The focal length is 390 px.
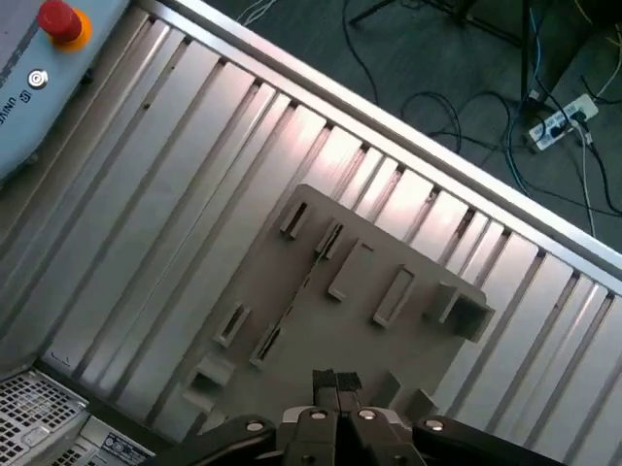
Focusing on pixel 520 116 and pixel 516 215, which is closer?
pixel 516 215

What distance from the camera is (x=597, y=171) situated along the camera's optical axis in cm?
123.1

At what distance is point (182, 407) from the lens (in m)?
0.351

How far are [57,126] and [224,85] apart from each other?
16.0 centimetres

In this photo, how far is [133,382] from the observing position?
349mm

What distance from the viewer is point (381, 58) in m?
1.225

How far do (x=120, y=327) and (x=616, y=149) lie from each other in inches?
59.63

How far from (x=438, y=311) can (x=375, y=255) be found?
73mm

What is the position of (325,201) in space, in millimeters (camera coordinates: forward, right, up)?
(356, 15, 34)

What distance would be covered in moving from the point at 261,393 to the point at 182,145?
0.241 m

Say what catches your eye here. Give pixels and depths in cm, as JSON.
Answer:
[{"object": "ram", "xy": [293, 309], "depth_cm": 35.1}, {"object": "red button", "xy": [58, 19], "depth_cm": 30.1}, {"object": "tray", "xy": [408, 340], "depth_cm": 35.3}]

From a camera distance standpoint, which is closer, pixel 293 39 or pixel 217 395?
pixel 217 395

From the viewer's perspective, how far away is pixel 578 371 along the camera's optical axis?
1.195ft

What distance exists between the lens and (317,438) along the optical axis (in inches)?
3.85

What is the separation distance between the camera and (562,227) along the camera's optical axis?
0.368 m

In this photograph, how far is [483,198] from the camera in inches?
14.43

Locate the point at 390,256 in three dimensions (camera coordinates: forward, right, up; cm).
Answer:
(35.4, 7.4, -1.7)

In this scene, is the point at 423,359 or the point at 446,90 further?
the point at 446,90
